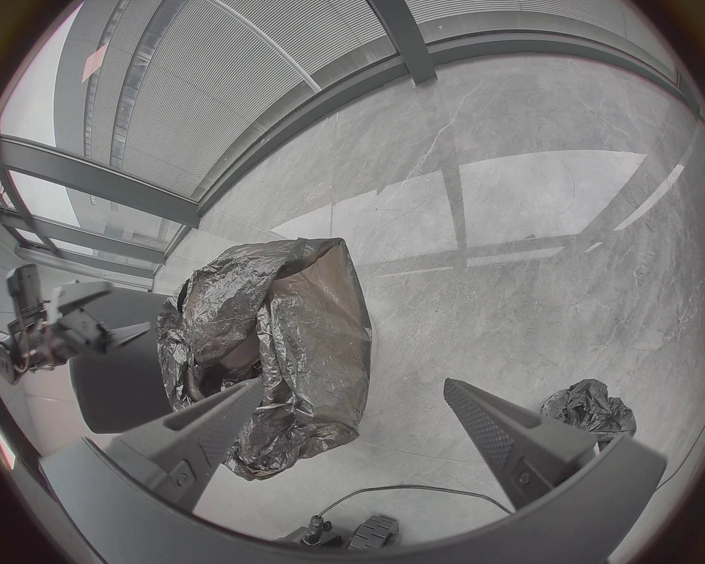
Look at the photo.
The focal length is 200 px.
- camera range to point (477,167): 281 millimetres
- camera range to point (519,276): 235 millimetres
- depth reading for point (412,312): 312 millimetres
- point (421,216) z-depth: 327 millimetres
